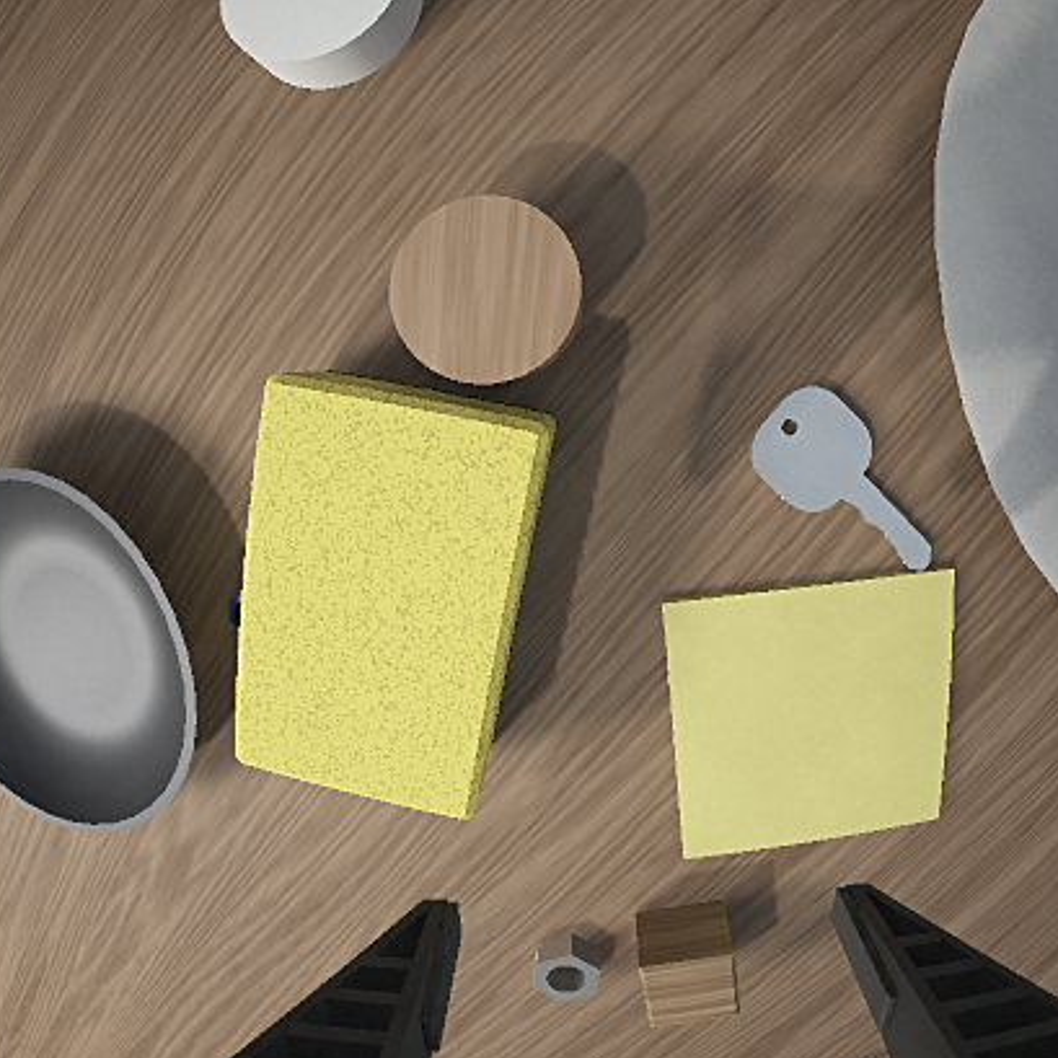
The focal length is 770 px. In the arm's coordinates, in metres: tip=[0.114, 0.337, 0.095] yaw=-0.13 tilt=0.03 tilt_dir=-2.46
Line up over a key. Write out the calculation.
Key: pixel (829, 466)
Where the gripper would land: (628, 687)
Gap right in the picture ≈ 0.048 m
Gap up in the picture ≈ 0.058 m
Picture right, in the arm's axes = (cos(yaw), sin(yaw)) = (cos(-0.13), sin(-0.13)) = (0.992, -0.130)
Picture up, in the arm's axes = (-sin(yaw), cos(yaw)) = (0.130, 0.992)
Move = gap right × picture right + gap up × picture up = 0.048 × (0.992, -0.130) + 0.058 × (0.130, 0.992) = (0.055, 0.051) m
New position = tip + move = (0.114, 0.337) + (0.055, 0.051) = (0.169, 0.388) m
Length of the move = √(0.055² + 0.051²) = 0.075 m
Lined up already (within 0.02 m)? 0.075 ≥ 0.02, so no
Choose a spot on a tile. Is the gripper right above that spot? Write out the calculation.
Tile: pixel (808, 707)
Where the gripper would land: (628, 687)
Gap right in the picture ≈ 0.047 m
Gap up in the picture ≈ -0.006 m
Picture right, in the arm's axes = (cos(yaw), sin(yaw)) = (cos(-0.13), sin(-0.13)) = (0.992, -0.130)
Picture up, in the arm's axes = (-sin(yaw), cos(yaw)) = (0.130, 0.992)
Move = gap right × picture right + gap up × picture up = 0.047 × (0.992, -0.130) + (-0.006) × (0.130, 0.992) = (0.046, -0.012) m
New position = tip + move = (0.114, 0.337) + (0.046, -0.012) = (0.160, 0.325) m
Length of the move = √(0.046² + (-0.012)²) = 0.048 m
Lined up (within 0.02 m)? 0.048 ≥ 0.02, so no
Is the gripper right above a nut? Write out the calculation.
Nut: pixel (567, 979)
Where the gripper would land: (628, 687)
Gap right in the picture ≈ -0.017 m
Gap up in the picture ≈ -0.101 m
Picture right, in the arm's axes = (cos(yaw), sin(yaw)) = (cos(-0.13), sin(-0.13)) = (0.992, -0.130)
Picture up, in the arm's axes = (-sin(yaw), cos(yaw)) = (0.130, 0.992)
Move = gap right × picture right + gap up × picture up = -0.017 × (0.992, -0.130) + (-0.101) × (0.130, 0.992) = (-0.030, -0.098) m
New position = tip + move = (0.114, 0.337) + (-0.030, -0.098) = (0.084, 0.239) m
Length of the move = √((-0.030)² + (-0.098)²) = 0.102 m
Lined up (within 0.02 m)? 0.102 ≥ 0.02, so no
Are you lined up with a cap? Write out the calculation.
Cap: pixel (322, 14)
Where the gripper would land: (628, 687)
Gap right in the picture ≈ -0.068 m
Gap up in the picture ≈ 0.166 m
Picture right, in the arm's axes = (cos(yaw), sin(yaw)) = (cos(-0.13), sin(-0.13)) = (0.992, -0.130)
Picture up, in the arm's axes = (-sin(yaw), cos(yaw)) = (0.130, 0.992)
Move = gap right × picture right + gap up × picture up = -0.068 × (0.992, -0.130) + 0.166 × (0.130, 0.992) = (-0.046, 0.174) m
New position = tip + move = (0.114, 0.337) + (-0.046, 0.174) = (0.068, 0.511) m
Length of the move = √((-0.046)² + 0.174²) = 0.180 m
Lined up (within 0.02 m)? 0.180 ≥ 0.02, so no
